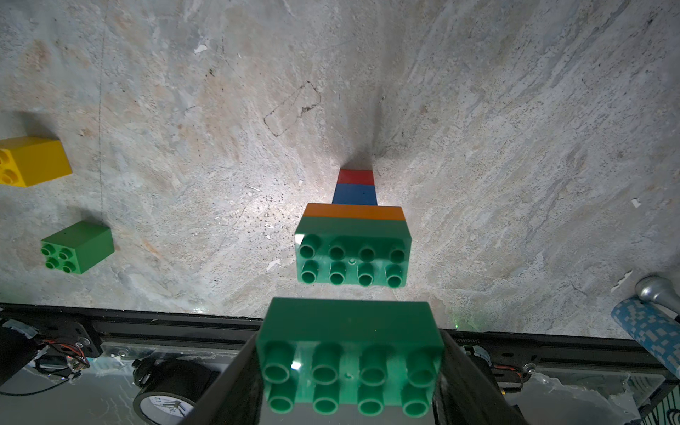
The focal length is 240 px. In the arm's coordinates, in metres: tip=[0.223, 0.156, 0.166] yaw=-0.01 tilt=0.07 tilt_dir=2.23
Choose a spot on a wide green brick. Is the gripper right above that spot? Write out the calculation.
Wide green brick: at (355, 251)
Spot straight below the gripper: (347, 346)
Gap right in the image ≈ 0.003 m
Gap up in the image ≈ 0.013 m
Image right, in the arm's axes = (cos(yaw), sin(yaw)) = (cos(-0.01), sin(-0.01)) = (1.000, -0.010)
Image up, in the arm's axes = (-sin(yaw), cos(yaw)) = (0.010, 1.000)
Move = gap right × image right + gap up × image up = 0.003 × (1.000, -0.010) + 0.013 × (0.010, 1.000) = (0.003, 0.013) m
Target = tip + move = (0.223, 0.156) + (0.003, 0.013) = (0.226, 0.169) m
Distance to move = √(0.003² + 0.013²) = 0.013 m
Lined up (within 0.02 m)? 0.013 < 0.02, so yes
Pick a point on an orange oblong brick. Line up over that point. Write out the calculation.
Orange oblong brick: at (317, 210)
Spot straight below the gripper: (347, 346)
Gap right in the image ≈ -0.022 m
Gap up in the image ≈ 0.024 m
Image right, in the arm's axes = (cos(yaw), sin(yaw)) = (cos(-0.01), sin(-0.01)) = (1.000, -0.010)
Image up, in the arm's axes = (-sin(yaw), cos(yaw)) = (0.010, 1.000)
Move = gap right × image right + gap up × image up = -0.022 × (1.000, -0.010) + 0.024 × (0.010, 1.000) = (-0.022, 0.024) m
Target = tip + move = (0.223, 0.156) + (-0.022, 0.024) = (0.201, 0.180) m
Distance to move = √((-0.022)² + 0.024²) = 0.033 m
Lined up already (within 0.02 m)? 0.033 ≥ 0.02, so no
